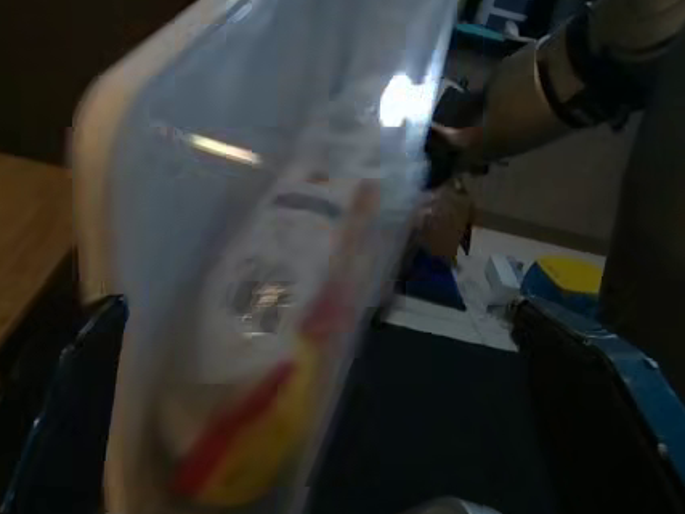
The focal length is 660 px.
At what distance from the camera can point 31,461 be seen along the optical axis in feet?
0.223

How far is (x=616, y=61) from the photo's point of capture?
1.276 ft

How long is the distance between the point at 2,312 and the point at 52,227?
0.147 meters

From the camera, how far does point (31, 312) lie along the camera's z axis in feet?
1.557

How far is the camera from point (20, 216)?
0.591m

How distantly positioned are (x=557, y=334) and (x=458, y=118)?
1.266ft

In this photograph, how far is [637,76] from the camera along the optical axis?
383mm

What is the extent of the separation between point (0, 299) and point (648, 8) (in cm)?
46.1

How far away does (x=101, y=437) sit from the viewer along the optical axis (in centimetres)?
8.8

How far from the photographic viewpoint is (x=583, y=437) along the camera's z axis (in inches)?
3.42

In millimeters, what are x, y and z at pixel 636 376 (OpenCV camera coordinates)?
(36, 15, 83)

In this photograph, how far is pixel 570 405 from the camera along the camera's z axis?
92mm

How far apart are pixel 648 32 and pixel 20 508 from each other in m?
0.387

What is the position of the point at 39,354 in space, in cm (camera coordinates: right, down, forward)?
(-3.8, 1.2, 8.0)

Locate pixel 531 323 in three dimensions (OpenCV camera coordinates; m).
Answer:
(0.030, 0.011, 0.107)

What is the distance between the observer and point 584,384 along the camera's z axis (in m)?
0.088
